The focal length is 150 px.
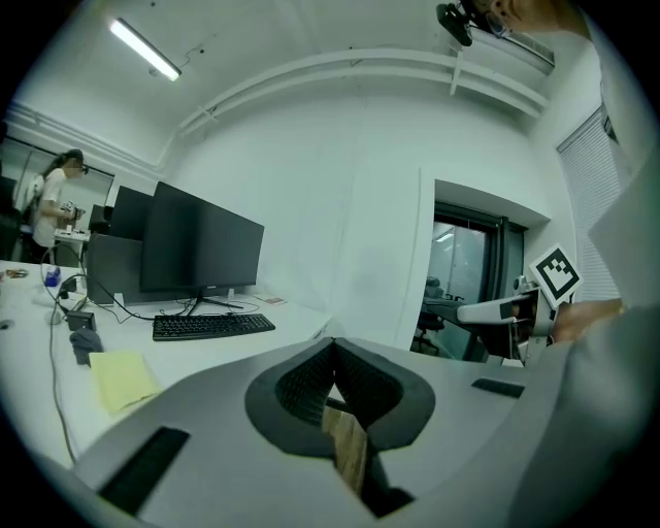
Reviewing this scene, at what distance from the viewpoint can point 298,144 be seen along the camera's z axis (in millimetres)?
1206

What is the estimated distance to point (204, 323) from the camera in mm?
431

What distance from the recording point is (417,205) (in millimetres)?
901

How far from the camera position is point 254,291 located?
100.7 cm

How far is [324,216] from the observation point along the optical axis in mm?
1058

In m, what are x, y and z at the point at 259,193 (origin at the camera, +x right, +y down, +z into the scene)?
(-0.639, -0.620, 1.240)

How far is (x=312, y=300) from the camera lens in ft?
3.314

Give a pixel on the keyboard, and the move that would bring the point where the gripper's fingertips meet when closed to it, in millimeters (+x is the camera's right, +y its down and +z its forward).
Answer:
[212,326], offset (-413, 163, 326)

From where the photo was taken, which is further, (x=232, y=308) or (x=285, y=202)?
(x=285, y=202)

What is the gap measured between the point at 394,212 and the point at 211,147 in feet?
8.736

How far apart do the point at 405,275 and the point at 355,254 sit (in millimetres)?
337

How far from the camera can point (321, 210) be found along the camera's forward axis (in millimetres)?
1068

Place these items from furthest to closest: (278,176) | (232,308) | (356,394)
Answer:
(278,176) > (232,308) > (356,394)

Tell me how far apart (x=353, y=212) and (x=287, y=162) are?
79.6 cm

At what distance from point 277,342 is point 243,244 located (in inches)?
20.10

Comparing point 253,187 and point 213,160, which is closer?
point 253,187

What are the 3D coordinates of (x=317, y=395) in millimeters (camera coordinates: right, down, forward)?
(-9, 82, 79)

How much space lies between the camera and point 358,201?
1.007 metres
